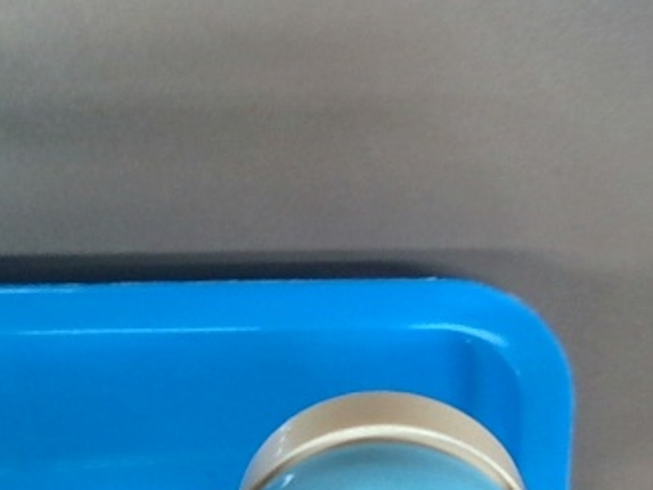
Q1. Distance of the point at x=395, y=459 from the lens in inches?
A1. 5.1 inches

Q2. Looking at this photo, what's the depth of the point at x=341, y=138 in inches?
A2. 8.7 inches

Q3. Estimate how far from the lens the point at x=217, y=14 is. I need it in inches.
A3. 8.5 inches

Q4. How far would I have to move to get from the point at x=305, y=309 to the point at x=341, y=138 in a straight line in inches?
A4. 2.0 inches

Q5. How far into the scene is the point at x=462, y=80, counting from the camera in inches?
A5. 8.4 inches

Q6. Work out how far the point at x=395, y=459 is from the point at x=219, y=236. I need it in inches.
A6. 4.7 inches

